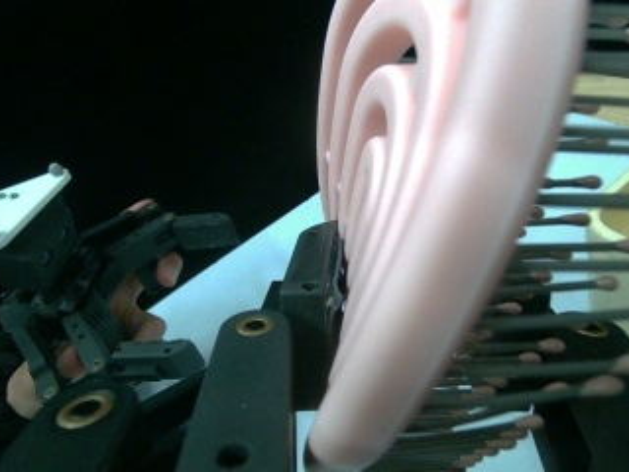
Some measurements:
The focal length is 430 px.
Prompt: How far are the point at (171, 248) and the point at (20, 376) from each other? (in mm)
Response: about 107 mm

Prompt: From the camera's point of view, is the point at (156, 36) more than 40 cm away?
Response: yes

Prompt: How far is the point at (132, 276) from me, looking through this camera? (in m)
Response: about 0.296 m

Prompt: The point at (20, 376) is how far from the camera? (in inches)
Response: about 9.6 in

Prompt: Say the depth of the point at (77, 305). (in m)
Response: about 0.254 m

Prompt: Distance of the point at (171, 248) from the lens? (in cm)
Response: about 30.1 cm

